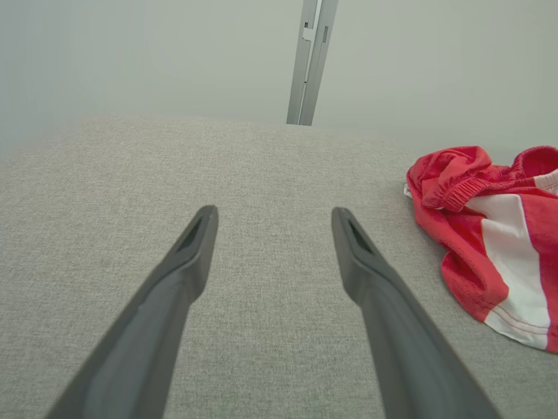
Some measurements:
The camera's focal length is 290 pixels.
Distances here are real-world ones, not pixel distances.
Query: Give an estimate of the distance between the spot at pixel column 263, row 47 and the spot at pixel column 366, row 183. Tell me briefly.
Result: Best guess: 51.5 centimeters.
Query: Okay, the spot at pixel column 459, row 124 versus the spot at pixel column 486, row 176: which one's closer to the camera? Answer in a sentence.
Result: The spot at pixel column 486, row 176 sits closer.
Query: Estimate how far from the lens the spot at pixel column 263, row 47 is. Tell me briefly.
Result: 67.0 centimeters.
